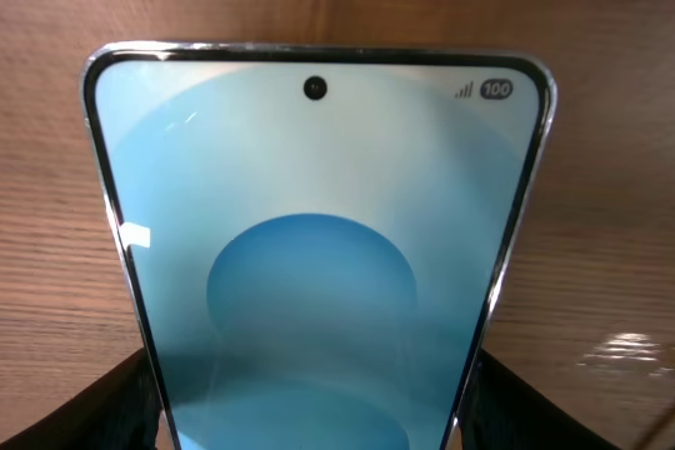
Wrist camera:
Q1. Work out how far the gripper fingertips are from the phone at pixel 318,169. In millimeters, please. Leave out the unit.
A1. 52

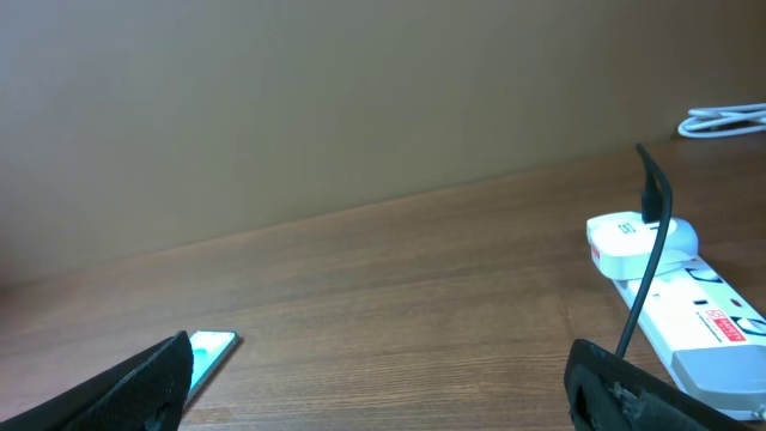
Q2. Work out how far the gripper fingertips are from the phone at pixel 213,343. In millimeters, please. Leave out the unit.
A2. 385

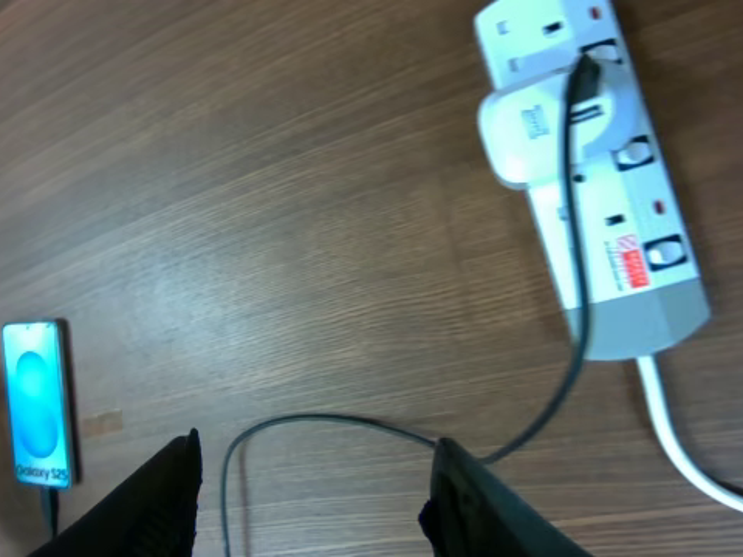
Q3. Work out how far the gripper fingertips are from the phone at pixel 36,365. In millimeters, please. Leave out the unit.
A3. 414

